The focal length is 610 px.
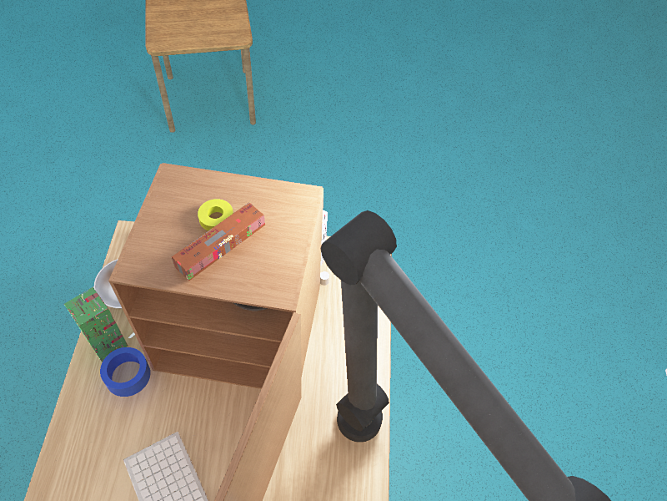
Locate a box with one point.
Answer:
[96,323]

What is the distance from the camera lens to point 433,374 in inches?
34.68

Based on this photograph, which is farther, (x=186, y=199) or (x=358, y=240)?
(x=186, y=199)

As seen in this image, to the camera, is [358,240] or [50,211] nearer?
[358,240]

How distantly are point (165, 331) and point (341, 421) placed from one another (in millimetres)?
453

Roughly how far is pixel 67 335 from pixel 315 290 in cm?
121.8

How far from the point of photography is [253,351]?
1.382m

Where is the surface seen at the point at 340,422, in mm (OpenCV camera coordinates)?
(16, 394, 1407)

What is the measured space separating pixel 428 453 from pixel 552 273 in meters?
0.935

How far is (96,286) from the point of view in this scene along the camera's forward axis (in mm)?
1584

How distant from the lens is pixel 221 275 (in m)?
1.176

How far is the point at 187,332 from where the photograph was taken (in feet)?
4.602

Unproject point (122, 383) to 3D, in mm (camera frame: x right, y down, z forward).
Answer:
(-492, 310, 1425)

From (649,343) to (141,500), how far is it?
6.327 ft

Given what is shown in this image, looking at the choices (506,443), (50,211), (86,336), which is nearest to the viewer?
(506,443)

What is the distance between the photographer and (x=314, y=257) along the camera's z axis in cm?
135.6

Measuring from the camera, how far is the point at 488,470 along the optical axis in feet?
6.704

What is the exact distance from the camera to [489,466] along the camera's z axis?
2.051m
